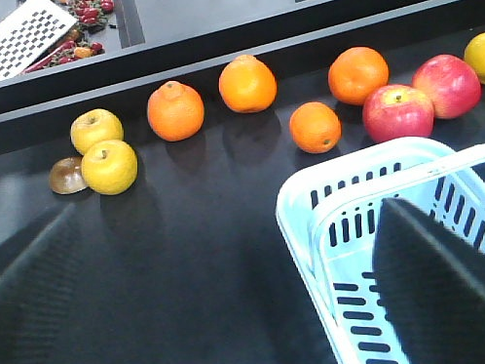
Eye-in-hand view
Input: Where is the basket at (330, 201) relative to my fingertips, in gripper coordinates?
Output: It's 7.9 cm right, 12.3 cm down and 21.1 cm forward.
